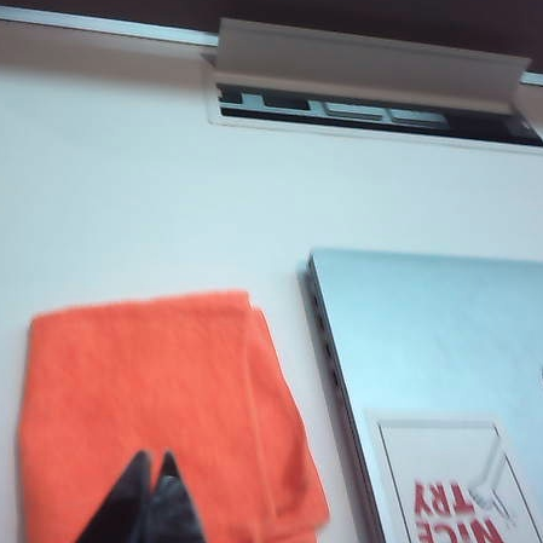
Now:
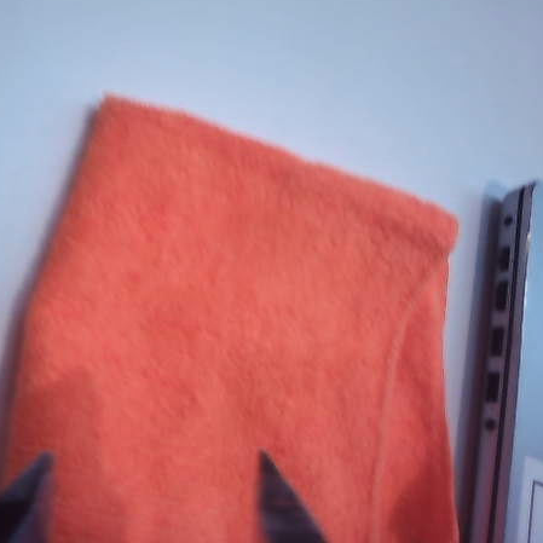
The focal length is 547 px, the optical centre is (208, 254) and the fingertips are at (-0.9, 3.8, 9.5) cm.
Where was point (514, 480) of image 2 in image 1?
[360, 426]
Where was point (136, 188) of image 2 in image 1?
[56, 353]
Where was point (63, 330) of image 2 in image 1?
[36, 435]
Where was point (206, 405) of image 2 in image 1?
[130, 447]
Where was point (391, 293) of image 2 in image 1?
[227, 347]
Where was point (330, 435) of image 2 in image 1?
[217, 442]
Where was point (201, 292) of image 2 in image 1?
[109, 390]
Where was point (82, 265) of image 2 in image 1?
[39, 401]
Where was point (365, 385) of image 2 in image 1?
[233, 406]
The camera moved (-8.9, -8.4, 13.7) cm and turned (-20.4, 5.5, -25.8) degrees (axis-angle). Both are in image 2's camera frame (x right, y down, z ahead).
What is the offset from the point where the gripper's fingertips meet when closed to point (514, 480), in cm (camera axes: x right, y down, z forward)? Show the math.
Match in image 1: (360, 426)
Lens distortion: small
Corrected for the turn = (360, 426) rotated by (20.4, -5.5, 25.8) degrees = (257, 264)
Disparity in x = 257 − 514 = -257 px
Pixels from centre = 257 − 208 = 49 px
Depth = (focal length × move right − pixels from centre × move ahead) ÷ disparity = (547 × (-8.9) − 49 × 13.7) ÷ (-257) = (-4868.3 − 671.3) ÷ (-257) = -5539.6 ÷ (-257) = 21.6 cm
Right of the camera = (x − centre x) × depth ÷ focal length = (514 − 208) × 21.6 ÷ 547 = 12.1 cm
Down from the camera = (y − centre y) × depth ÷ focal length = (480 − 254) × 21.6 ÷ 547 = 8.9 cm
From the fingertips = (right, down, depth) − fingertips = (12.1, 8.9, 21.6) − (-0.9, 3.8, 9.5) = (13.0, 5.1, 12.1) cm
Between the fingers? no
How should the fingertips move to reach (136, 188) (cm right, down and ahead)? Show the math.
Match in image 1: (56, 353)
Lens distortion: small
Corrected for the turn = (56, 353) rotated by (20.4, -5.5, 25.8) degrees = (10, 69)
Disparity in x = 10 − 136 = -126 px
Pixels from centre = 10 − 208 = -198 px
Depth = (focal length × move right − pixels from centre × move ahead) ÷ disparity = (547 × (-8.9) − (-198) × 13.7) ÷ (-126) = (-4868.3 − (-2712.6)) ÷ (-126) = -2155.7 ÷ (-126) = 17.1 cm
Right of the camera = (x − centre x) × depth ÷ focal length = (136 − 208) × 17.1 ÷ 547 = -2.3 cm
Down from the camera = (y − centre y) × depth ÷ focal length = (188 − 254) × 17.1 ÷ 547 = -2.1 cm
From the fingertips = (right, down, depth) − fingertips = (-2.3, -2.1, 17.1) − (-0.9, 3.8, 9.5) = (-1.4, -5.9, 7.6) cm
Between the fingers? no
